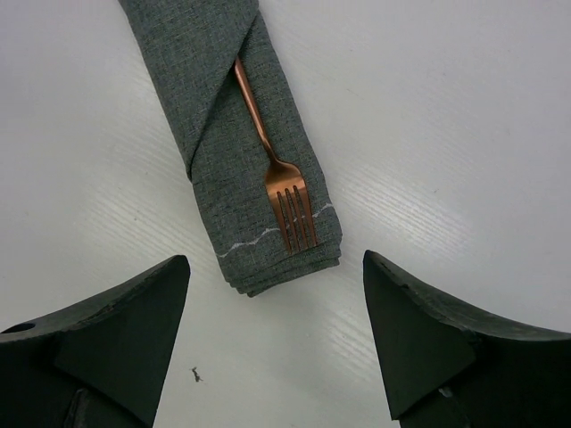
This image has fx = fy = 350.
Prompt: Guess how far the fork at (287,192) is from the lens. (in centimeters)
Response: about 24.0 centimeters

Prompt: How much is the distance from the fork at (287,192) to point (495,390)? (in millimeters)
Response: about 192 millimeters

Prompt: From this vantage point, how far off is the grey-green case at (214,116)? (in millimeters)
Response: about 235 millimeters

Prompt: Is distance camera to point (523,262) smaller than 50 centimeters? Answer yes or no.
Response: yes

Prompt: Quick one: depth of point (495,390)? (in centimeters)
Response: about 5.7 centimeters

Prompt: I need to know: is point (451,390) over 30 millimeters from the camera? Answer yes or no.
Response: yes

